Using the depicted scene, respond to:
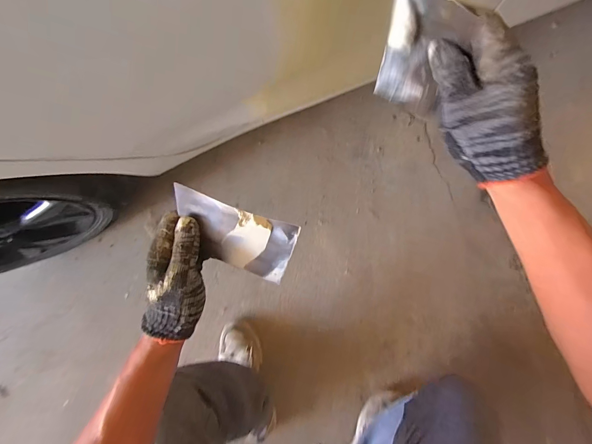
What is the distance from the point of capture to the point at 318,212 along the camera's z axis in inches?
36.41

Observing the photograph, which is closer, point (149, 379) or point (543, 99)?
point (149, 379)

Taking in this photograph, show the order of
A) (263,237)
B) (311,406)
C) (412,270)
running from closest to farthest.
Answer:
(263,237) → (311,406) → (412,270)

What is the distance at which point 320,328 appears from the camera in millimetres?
876

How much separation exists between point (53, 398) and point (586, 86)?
1.588 meters

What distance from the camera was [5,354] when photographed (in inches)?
29.10

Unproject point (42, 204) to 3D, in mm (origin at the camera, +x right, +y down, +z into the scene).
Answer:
(-466, -34, 590)

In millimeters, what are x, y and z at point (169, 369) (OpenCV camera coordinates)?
(-129, 148, 341)

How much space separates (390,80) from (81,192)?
58.1 centimetres

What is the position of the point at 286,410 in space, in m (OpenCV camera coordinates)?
(-0.025, 0.450, 0.823)

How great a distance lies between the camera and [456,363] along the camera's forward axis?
2.839 feet

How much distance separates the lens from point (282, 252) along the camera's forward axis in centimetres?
32.2

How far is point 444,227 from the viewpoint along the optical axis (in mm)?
921

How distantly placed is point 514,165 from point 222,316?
0.755 meters

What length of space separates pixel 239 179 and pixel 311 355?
503mm

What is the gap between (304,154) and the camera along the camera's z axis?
0.937 metres

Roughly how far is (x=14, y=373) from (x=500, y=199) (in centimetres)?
98.3

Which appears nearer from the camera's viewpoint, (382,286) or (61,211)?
(61,211)

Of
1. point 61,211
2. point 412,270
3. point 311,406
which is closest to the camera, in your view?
point 61,211

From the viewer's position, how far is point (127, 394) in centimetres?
31.4

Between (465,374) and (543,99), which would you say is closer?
(465,374)

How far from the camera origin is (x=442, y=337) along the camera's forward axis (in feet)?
2.902

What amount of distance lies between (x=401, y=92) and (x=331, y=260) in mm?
619
